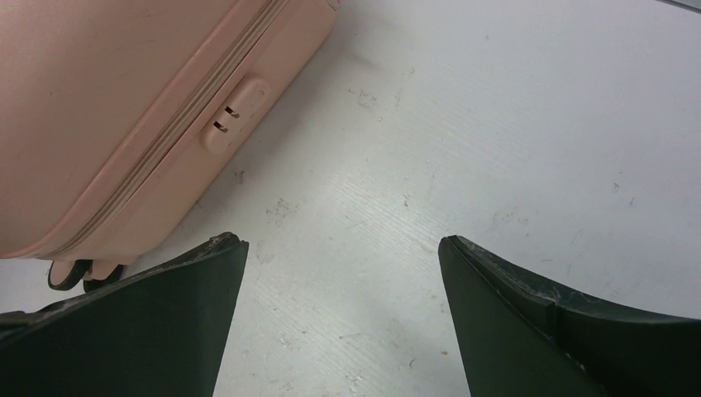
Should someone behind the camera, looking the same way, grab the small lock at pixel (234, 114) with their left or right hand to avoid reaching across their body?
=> left
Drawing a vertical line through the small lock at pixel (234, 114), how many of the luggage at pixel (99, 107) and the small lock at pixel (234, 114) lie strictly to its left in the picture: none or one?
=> one
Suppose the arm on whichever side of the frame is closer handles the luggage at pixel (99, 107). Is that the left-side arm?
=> yes
